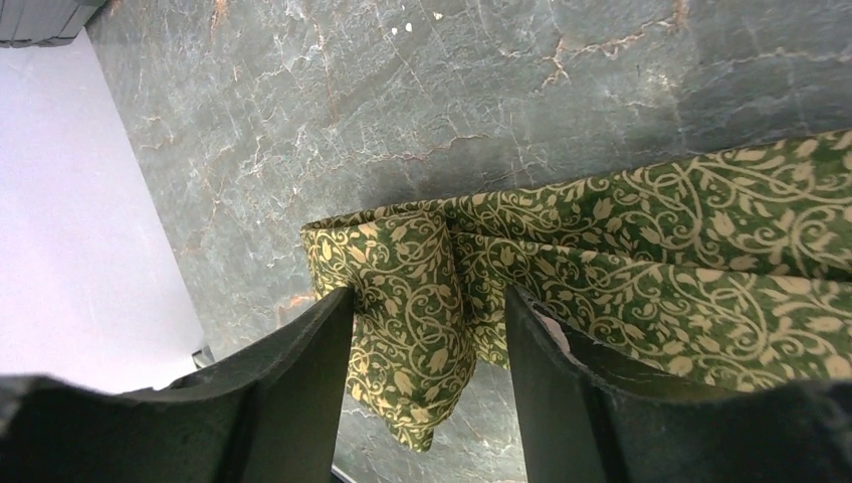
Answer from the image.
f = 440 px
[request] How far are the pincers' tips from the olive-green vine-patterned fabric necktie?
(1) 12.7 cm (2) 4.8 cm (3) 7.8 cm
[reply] (3)
